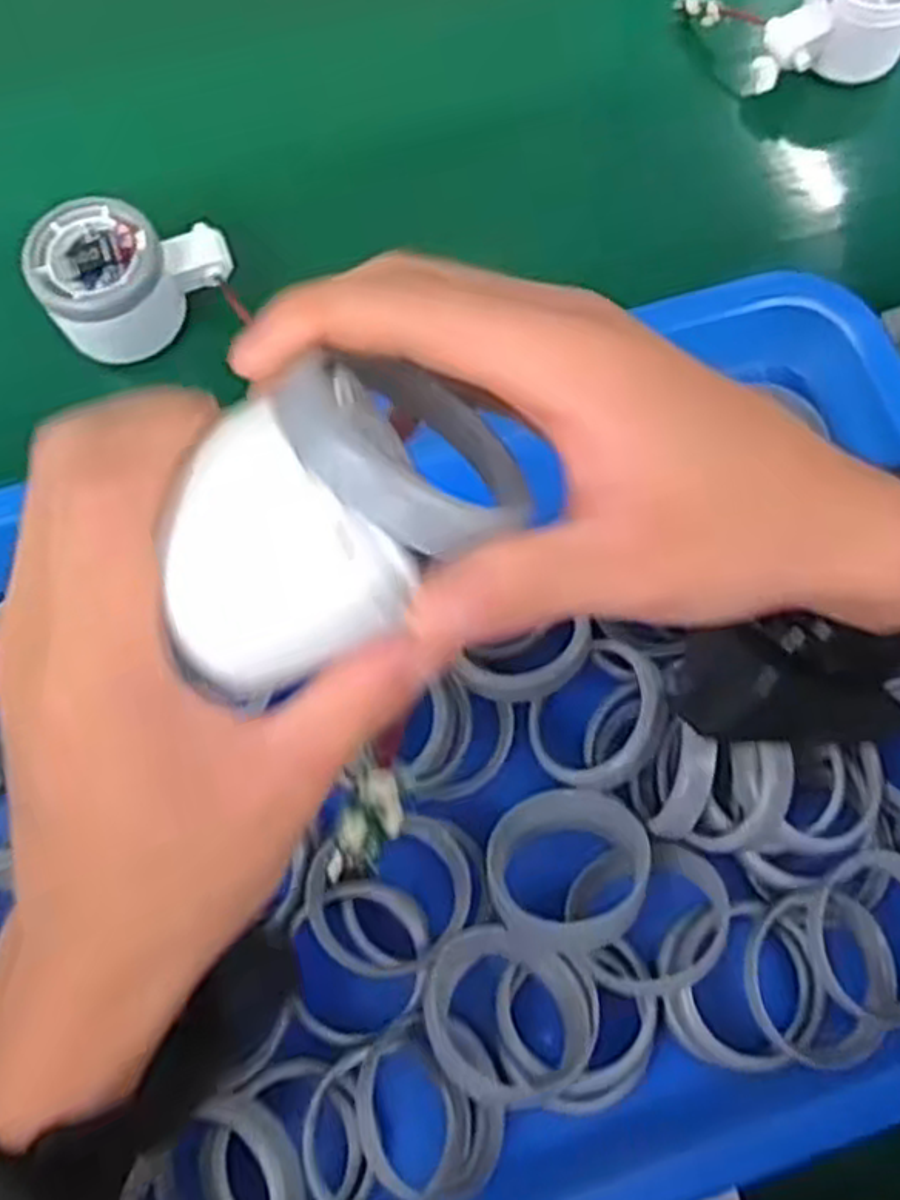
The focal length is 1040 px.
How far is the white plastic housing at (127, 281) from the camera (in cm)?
48.2
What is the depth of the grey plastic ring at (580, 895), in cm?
38.6
